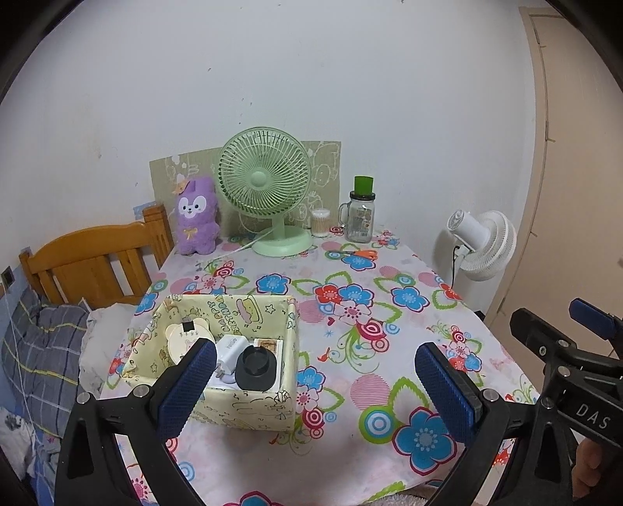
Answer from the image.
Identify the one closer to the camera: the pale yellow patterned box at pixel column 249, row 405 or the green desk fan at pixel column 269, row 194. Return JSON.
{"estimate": "pale yellow patterned box"}
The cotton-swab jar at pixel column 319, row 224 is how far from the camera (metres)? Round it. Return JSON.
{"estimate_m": 0.70}
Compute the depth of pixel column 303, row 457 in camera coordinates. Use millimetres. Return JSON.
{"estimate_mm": 214}
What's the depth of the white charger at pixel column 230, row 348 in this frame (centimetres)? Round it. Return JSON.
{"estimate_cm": 30}
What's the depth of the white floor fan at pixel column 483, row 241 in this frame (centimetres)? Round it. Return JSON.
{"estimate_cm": 71}
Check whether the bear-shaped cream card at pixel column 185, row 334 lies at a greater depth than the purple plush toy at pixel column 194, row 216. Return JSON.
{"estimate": false}
